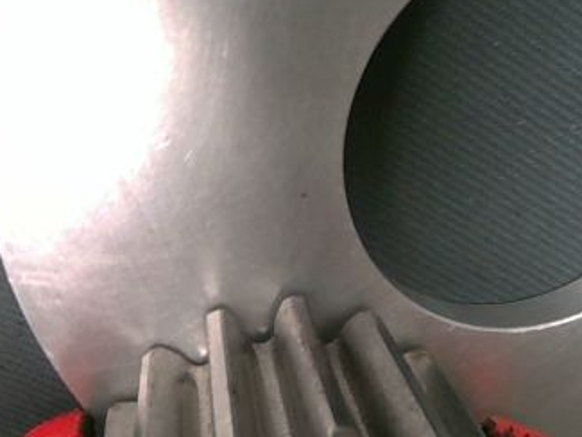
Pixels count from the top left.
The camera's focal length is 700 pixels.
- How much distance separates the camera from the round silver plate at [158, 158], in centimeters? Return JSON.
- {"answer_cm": 8.1}
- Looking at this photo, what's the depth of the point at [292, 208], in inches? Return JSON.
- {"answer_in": 3.4}
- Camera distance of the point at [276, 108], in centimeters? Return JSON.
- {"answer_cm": 8.3}
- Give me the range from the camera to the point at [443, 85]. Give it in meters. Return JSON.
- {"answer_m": 0.092}
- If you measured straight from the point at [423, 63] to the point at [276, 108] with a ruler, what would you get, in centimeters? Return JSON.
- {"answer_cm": 2.0}
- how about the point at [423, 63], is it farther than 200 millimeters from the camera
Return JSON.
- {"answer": false}
